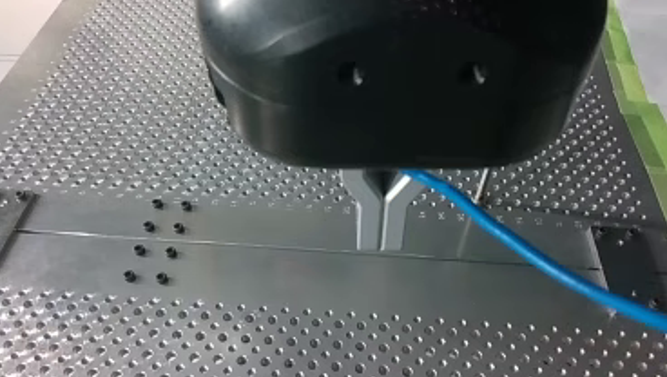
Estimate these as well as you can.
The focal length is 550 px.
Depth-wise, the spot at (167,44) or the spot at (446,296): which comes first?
The spot at (446,296).
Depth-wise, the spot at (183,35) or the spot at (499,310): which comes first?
The spot at (499,310).
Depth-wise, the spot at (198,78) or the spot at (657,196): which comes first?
The spot at (657,196).
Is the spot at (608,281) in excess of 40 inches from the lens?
No.
